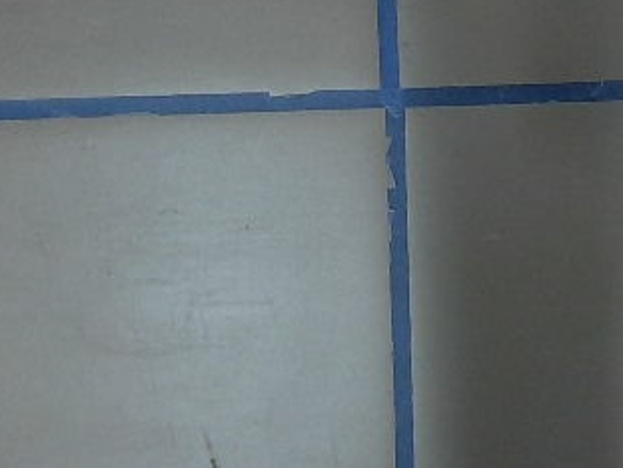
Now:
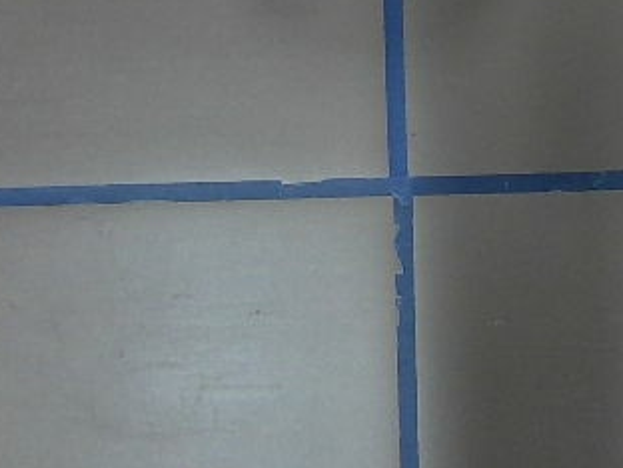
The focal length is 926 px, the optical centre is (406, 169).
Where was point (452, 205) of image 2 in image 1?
[445, 117]
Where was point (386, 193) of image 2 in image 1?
[378, 104]
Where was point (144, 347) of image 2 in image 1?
[132, 263]
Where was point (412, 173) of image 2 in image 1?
[404, 84]
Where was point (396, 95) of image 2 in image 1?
[387, 2]
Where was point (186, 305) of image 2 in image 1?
[174, 220]
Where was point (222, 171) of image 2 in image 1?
[208, 82]
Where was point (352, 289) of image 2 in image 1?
[343, 203]
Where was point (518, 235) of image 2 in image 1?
[513, 147]
